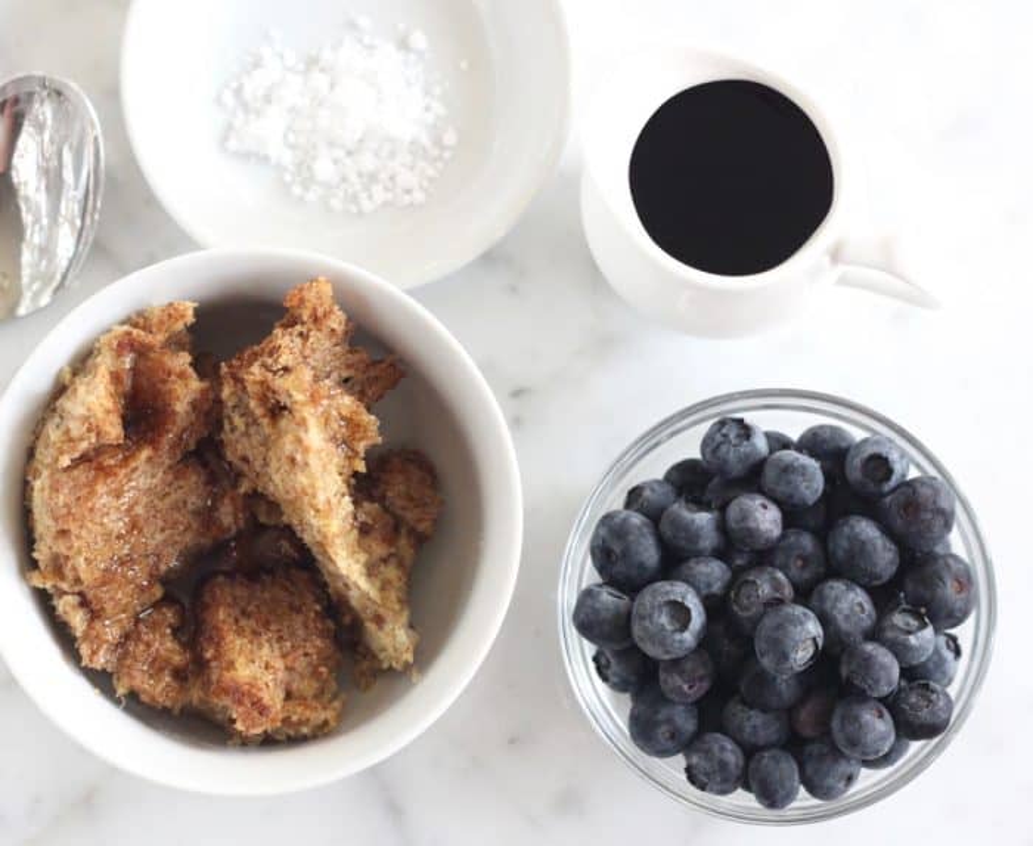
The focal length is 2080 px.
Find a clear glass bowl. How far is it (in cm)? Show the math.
Location: (686, 446)
Edges: (681, 411), (855, 809)
Span in pixels = sqrt((855 - 681)^2 + (809 - 411)^2) = 434 px
Real span ≈ 9.3 cm
Depth = focal length * real span / span in pixels = 2080 * 9.3 / 434 = 44.6 cm
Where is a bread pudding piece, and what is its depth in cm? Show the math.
Location: (320, 456)
Edges: (288, 294), (385, 666)
Span in pixels = sqrt((385 - 288)^2 + (666 - 294)^2) = 384 px
Real span ≈ 7.6 cm
Depth = focal length * real span / span in pixels = 2080 * 7.6 / 384 = 41.2 cm
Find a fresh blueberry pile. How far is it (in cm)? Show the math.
Location: (781, 610)
Edges: (598, 669), (958, 557)
Span in pixels = sqrt((958 - 598)^2 + (669 - 557)^2) = 377 px
Real span ≈ 7.7 cm
Depth = focal length * real span / span in pixels = 2080 * 7.7 / 377 = 42.5 cm
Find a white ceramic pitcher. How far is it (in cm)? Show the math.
Location: (691, 284)
Edges: (588, 115), (936, 304)
Span in pixels = sqrt((936 - 588)^2 + (304 - 115)^2) = 396 px
Real span ≈ 8.2 cm
Depth = focal length * real span / span in pixels = 2080 * 8.2 / 396 = 43.1 cm
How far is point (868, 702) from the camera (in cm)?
41.3
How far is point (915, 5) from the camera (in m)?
0.480
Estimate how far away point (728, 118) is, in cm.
43.6
